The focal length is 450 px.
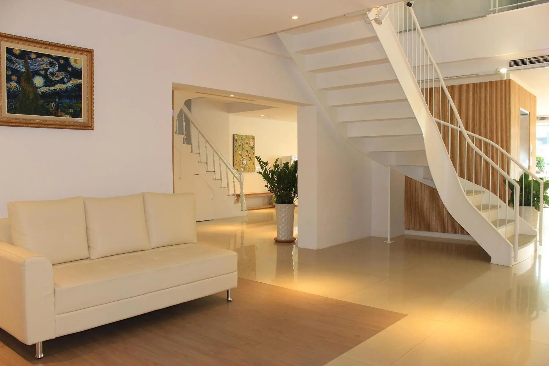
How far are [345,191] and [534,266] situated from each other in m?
2.79

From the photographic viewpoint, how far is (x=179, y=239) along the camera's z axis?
4.39m

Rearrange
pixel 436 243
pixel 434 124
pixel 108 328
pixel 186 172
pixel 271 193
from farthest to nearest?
pixel 271 193, pixel 186 172, pixel 436 243, pixel 434 124, pixel 108 328

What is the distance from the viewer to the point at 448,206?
5.97 meters

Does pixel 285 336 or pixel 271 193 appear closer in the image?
pixel 285 336

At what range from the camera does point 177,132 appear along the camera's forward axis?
9.83 meters

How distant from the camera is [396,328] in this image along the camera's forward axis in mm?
3449

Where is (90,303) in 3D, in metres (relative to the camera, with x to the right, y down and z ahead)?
(-1.25, 0.82, 3.08)

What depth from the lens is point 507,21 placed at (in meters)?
6.37

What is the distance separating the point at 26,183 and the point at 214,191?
21.4 ft

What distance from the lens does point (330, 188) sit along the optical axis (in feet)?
22.6

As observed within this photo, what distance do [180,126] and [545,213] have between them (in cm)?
947

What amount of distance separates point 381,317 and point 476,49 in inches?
182

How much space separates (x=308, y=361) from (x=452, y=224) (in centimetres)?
562

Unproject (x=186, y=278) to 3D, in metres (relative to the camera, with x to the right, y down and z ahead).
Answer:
(-0.72, 0.78, 3.69)

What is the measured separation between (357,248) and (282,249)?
1126 millimetres

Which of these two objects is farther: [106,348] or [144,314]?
[144,314]

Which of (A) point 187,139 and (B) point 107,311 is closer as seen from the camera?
(B) point 107,311

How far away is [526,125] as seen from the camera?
891 cm

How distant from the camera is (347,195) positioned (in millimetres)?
7266

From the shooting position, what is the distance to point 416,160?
6773 mm

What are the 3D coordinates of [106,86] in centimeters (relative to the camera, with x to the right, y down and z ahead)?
(-158, -90, 424)

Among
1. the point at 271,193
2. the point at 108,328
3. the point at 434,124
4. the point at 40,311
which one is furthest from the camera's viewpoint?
the point at 271,193
